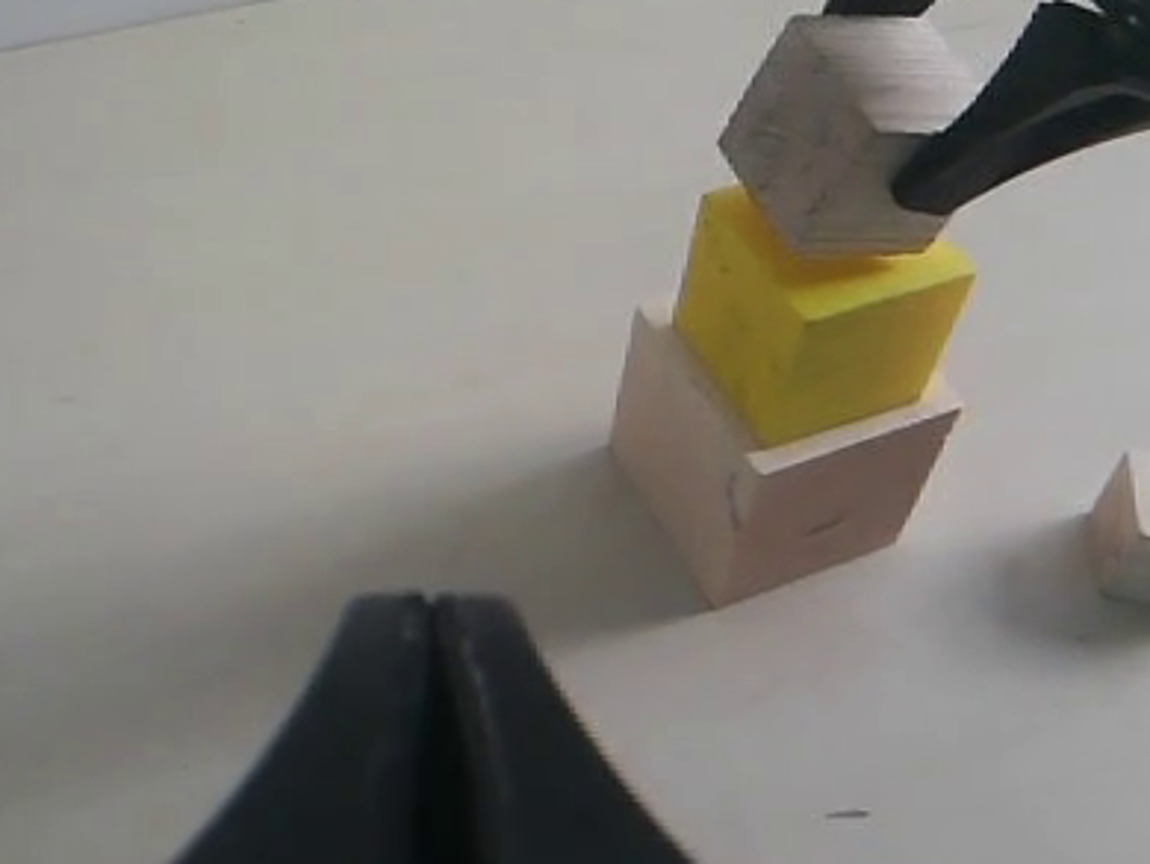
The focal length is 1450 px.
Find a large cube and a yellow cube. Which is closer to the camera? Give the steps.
Large cube: at (759, 517), depth ~ 47.3 cm
Yellow cube: at (818, 346), depth ~ 42.8 cm
Compare the depths: 42.8 < 47.3
Closer to the camera: yellow cube
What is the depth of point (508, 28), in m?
0.738
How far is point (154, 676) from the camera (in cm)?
48.4
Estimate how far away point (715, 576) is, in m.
0.502
